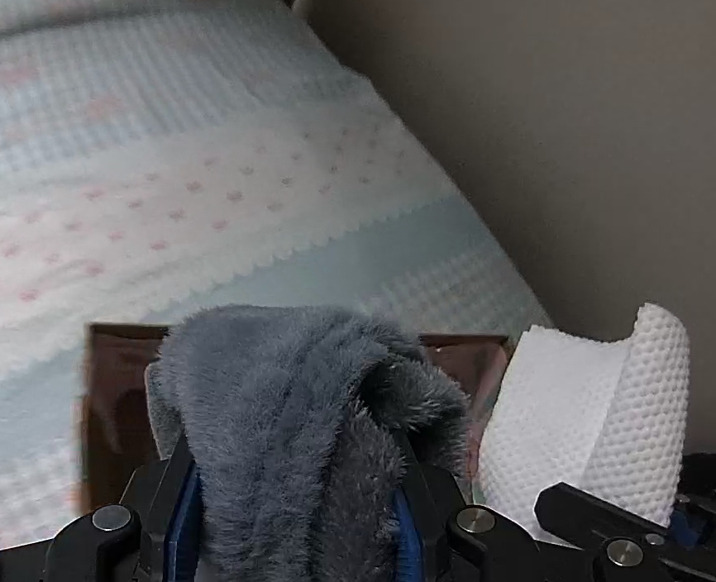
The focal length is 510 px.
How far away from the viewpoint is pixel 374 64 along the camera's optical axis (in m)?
0.770

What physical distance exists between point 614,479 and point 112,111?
51.6cm

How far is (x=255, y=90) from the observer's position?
548mm

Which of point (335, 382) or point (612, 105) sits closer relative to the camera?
point (335, 382)

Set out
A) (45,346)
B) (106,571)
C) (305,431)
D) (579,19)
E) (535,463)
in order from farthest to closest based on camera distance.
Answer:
(579,19) > (45,346) > (535,463) > (305,431) > (106,571)

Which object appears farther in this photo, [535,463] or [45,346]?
[45,346]

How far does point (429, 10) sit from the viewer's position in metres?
0.659

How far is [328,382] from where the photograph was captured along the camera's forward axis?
11.1 centimetres

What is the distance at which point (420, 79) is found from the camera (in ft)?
2.364

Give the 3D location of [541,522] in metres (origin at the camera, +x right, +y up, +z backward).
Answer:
(0.063, -0.075, -0.149)

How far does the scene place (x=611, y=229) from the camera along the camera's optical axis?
0.584 meters

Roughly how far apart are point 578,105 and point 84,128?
56.2cm

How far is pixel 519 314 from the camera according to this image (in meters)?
0.556

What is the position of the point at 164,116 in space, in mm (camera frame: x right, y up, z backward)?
(-195, 183, -476)

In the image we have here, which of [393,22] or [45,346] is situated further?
[393,22]

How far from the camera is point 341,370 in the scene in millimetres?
113

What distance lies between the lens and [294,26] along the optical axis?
649 mm

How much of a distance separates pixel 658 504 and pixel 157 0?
69.2cm

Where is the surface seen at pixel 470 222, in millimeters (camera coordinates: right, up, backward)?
(135, 81, -595)

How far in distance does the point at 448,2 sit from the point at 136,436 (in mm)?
664

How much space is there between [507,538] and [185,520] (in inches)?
2.20

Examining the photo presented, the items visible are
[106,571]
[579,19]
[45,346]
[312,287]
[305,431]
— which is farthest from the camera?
[579,19]

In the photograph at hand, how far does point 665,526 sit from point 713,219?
488 mm
